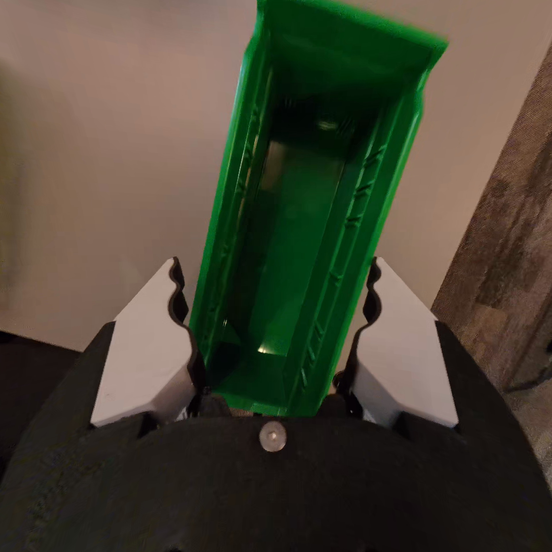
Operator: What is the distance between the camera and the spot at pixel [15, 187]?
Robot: 0.281 m
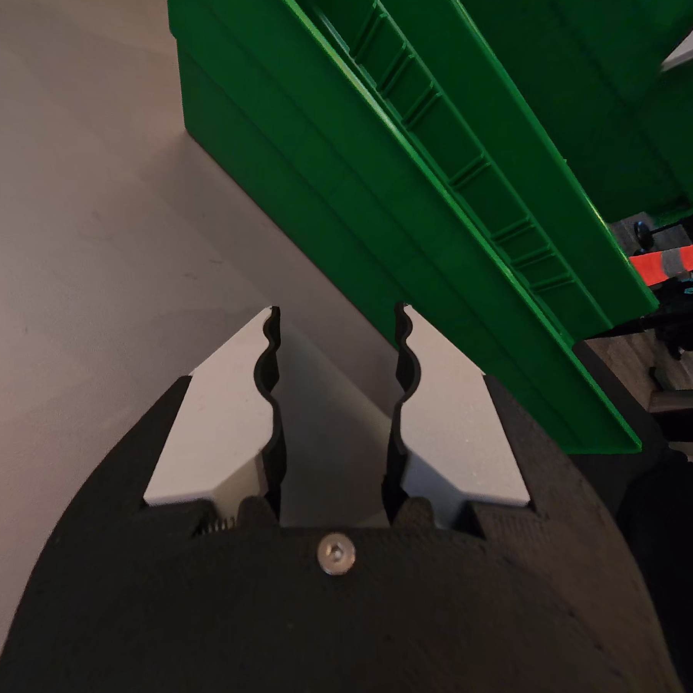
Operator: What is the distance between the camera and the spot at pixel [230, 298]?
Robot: 0.168 m
